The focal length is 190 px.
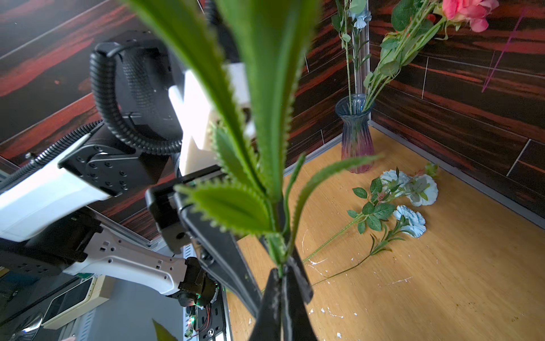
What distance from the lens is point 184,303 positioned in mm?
467

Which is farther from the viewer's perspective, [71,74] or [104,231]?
[71,74]

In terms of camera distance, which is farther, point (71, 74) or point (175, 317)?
point (175, 317)

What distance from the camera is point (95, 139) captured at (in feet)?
0.610

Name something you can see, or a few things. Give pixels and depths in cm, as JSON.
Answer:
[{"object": "tinted vase", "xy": [355, 132], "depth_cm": 54.0}]

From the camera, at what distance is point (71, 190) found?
0.224 metres

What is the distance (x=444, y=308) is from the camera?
1.216 feet

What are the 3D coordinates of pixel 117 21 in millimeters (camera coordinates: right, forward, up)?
(-349, 420, 304)

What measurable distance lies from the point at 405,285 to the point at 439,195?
24.6 cm

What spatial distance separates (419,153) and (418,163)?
44mm

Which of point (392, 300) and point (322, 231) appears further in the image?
point (322, 231)

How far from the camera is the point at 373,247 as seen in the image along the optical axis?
0.482 m

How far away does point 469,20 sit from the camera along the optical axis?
276 mm

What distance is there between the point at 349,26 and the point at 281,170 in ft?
1.939

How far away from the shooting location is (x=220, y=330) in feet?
1.565

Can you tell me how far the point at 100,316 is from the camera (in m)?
0.636

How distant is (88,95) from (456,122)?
3.006 feet

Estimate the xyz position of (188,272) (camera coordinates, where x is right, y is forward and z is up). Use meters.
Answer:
(-0.211, 0.461, -0.232)
